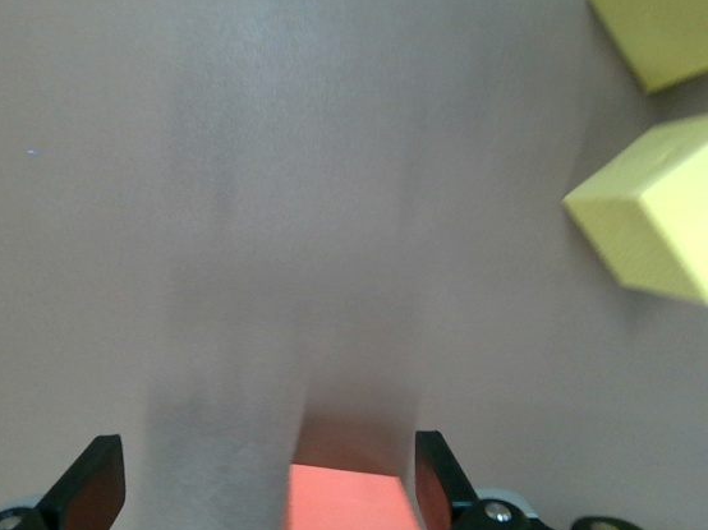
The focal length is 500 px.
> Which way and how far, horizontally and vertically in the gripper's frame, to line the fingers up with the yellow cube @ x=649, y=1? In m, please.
Right by 0.173 meters and up by 0.172 meters.
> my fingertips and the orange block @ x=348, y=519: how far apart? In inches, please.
4.0 inches.
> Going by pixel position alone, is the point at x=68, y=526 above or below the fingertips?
Below.
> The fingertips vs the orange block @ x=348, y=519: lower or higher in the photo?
Higher.
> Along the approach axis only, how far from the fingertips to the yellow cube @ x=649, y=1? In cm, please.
8.3 centimeters.
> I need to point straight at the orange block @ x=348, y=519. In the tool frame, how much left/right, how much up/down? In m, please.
Right by 0.034 meters and down by 0.072 meters.
